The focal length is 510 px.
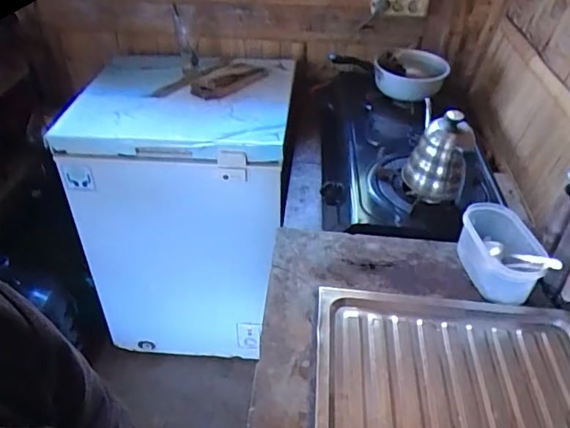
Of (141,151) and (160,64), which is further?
(160,64)

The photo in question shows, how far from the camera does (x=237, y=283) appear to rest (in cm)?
150.3

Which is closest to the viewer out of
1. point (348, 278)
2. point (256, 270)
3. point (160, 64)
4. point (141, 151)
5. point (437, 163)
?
point (348, 278)

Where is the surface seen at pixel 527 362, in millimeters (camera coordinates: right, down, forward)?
(346, 212, 730)

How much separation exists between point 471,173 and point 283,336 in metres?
0.616

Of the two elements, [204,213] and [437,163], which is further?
[204,213]

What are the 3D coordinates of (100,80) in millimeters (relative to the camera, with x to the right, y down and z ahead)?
(-577, -415, 1593)

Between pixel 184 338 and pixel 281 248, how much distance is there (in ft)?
3.065

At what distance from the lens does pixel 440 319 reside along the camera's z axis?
78.3 centimetres

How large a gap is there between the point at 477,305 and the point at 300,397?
12.95 inches

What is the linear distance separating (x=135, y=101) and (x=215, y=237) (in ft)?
1.530

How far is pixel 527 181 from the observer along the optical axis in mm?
1170

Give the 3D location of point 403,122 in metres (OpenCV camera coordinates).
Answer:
(0.313, -0.243, 1.350)

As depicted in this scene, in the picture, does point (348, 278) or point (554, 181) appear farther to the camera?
point (554, 181)

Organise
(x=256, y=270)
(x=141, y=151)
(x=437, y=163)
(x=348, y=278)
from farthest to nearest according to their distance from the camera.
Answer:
(x=256, y=270), (x=141, y=151), (x=437, y=163), (x=348, y=278)

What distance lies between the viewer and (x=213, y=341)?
5.543 ft

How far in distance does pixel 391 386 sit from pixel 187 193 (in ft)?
2.632

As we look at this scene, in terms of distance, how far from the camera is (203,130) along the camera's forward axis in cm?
131.2

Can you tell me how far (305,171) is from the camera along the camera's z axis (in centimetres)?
131.8

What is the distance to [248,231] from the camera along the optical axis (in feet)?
4.494

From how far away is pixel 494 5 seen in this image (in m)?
1.507

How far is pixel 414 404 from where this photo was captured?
2.201ft

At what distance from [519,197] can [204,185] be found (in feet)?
2.483
